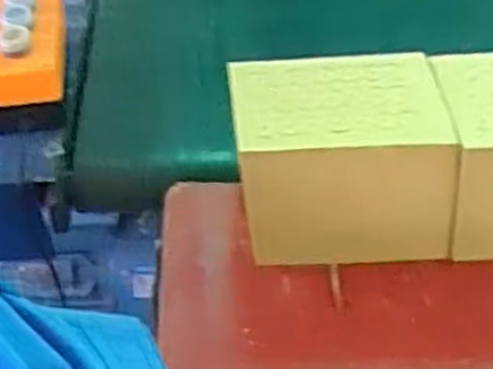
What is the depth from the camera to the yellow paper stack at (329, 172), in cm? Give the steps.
Edge pixels: (238, 158), (457, 158)
Real size parallel to the image plane ≈ 18.1 cm
Size in the image = 457 - 238 = 219 px
Focal length ≈ 790 px
Depth = focal length × real size / size in the image = 790 × 18.1 / 219 = 65.3 cm
